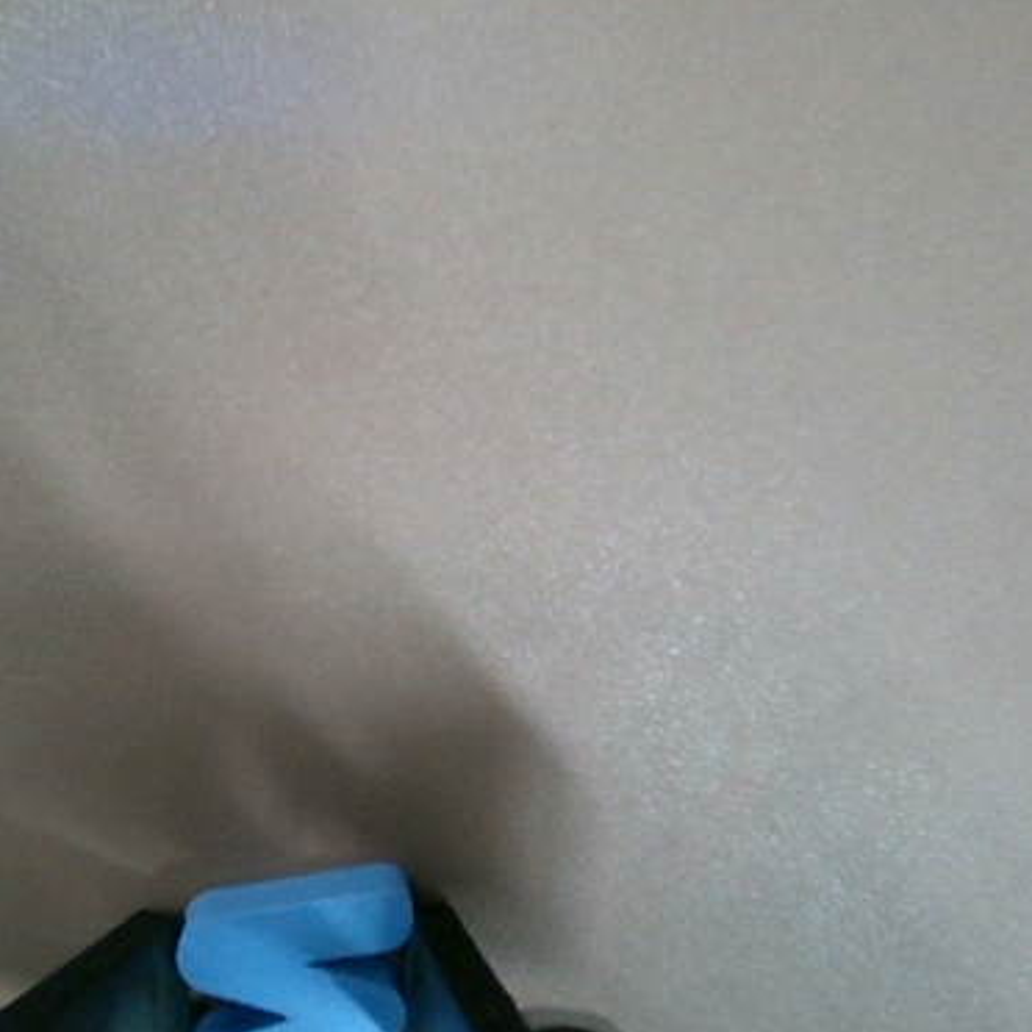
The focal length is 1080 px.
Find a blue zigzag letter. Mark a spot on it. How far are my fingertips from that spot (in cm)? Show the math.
Where the fingertips would meet: pixel (293, 987), depth: about 16.4 cm
Blue zigzag letter: pixel (292, 950), depth: about 13.8 cm
Forward = object depth - fingertip depth = 13.8 - 16.4 = -2.6 cm
Right of the fingertips: about 0.2 cm
Down from the fingertips: about -1.5 cm
Distance = sqrt(forward^2 + right^2 + down^2) = sqrt((-2.6)^2 + 0.2^2 + (-1.5)^2) = 3.0 cm
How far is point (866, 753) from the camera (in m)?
0.148
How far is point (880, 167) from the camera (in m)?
0.130
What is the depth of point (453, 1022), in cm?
12.2
